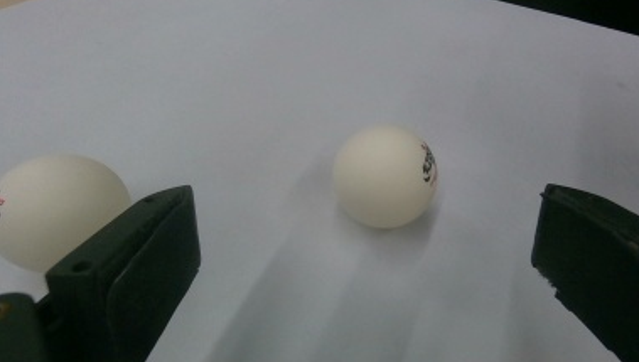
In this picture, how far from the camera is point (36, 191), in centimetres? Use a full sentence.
The z-distance from the camera to point (36, 191) is 11.0 centimetres.

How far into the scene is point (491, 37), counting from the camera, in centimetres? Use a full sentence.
From the lens, point (491, 37) is about 26.3 centimetres away.

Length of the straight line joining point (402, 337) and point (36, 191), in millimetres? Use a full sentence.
The segment joining point (402, 337) and point (36, 191) has a length of 124 millimetres.

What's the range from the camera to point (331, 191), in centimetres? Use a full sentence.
Along the camera's viewing axis, point (331, 191) is 16.3 centimetres out.

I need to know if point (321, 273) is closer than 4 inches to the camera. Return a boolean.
false

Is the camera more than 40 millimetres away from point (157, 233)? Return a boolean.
true

